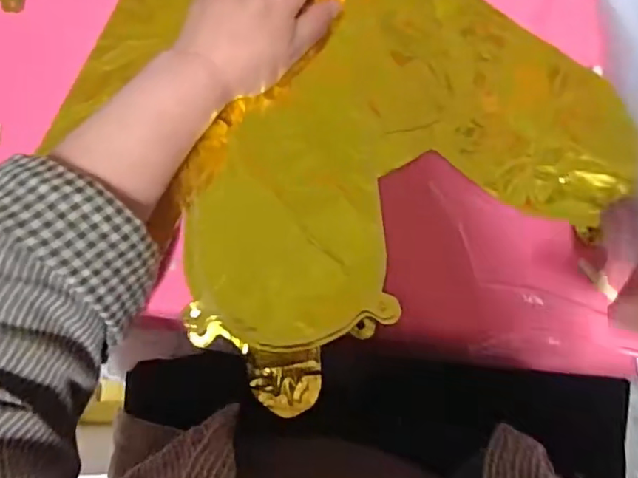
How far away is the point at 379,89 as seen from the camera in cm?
37.2

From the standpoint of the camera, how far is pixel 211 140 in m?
0.356

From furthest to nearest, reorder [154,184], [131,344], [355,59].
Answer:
[131,344] → [355,59] → [154,184]

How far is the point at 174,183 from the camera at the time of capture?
1.126 feet

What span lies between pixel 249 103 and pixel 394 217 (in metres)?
0.124

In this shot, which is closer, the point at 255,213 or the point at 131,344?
the point at 255,213

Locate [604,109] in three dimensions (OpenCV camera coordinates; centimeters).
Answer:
(17.8, -8.4, 36.1)

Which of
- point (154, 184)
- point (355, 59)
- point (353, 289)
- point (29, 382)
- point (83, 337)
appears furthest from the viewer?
point (355, 59)

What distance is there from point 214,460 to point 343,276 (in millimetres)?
125

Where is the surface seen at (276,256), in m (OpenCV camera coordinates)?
(-0.028, 0.010, 0.339)

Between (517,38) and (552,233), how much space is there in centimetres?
13.8

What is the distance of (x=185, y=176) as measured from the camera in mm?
346

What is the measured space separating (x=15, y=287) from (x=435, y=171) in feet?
0.827

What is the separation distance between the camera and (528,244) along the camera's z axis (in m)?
0.348

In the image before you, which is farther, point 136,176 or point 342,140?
point 342,140

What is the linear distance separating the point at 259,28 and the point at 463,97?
143mm

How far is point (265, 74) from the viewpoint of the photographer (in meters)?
0.346

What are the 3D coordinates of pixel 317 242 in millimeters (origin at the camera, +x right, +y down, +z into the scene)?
(-2, 1, 342)

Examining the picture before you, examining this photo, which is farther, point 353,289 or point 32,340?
point 353,289

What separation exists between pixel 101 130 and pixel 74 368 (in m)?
0.124

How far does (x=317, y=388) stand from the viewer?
32.8 centimetres

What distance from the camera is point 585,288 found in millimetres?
341

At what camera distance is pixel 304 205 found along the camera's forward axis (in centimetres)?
34.9
